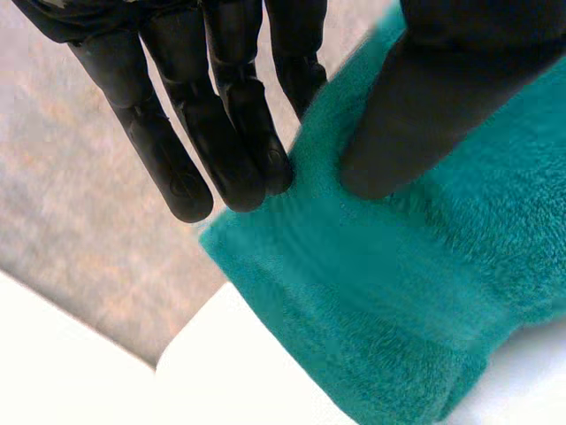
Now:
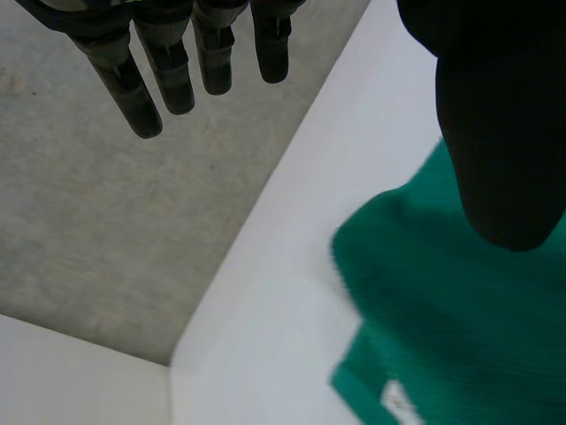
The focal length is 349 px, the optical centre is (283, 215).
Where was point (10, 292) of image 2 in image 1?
[39, 270]
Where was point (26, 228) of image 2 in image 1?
[70, 219]
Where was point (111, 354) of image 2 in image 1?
[109, 344]
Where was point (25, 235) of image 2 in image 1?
[68, 224]
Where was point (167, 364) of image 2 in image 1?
[152, 364]
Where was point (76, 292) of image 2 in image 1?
[94, 283]
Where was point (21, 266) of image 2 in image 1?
[56, 250]
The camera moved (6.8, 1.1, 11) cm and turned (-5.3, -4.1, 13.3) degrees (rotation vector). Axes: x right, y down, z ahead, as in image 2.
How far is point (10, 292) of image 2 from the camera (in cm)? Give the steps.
In image 1: (39, 270)
Lens distortion: small
With the camera's turn undone = (39, 270) rotated by (5.3, 4.1, -13.3) degrees = (92, 284)
Shift in x = 92 - 10 = 82 px
Pixels from centre = 92 - 283 = -191 px
Depth = (focal length × move right - pixels from centre × move ahead) / shift = (349 × 6.8 - (-191) × 11) / 82 = (2373.2 - (-2101)) / 82 = 4474.2 / 82 = 54.6 cm
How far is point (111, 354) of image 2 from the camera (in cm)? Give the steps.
In image 1: (109, 344)
Lens distortion: small
With the camera's turn undone = (109, 344) rotated by (5.3, 4.1, -13.3) degrees = (172, 337)
Shift in x = 172 - 111 = 61 px
Pixels from centre = 172 - 283 = -111 px
Depth = (focal length × move right - pixels from centre × move ahead) / shift = (349 × 6.8 - (-111) × 11) / 61 = (2373.2 - (-1221)) / 61 = 3594.2 / 61 = 58.9 cm
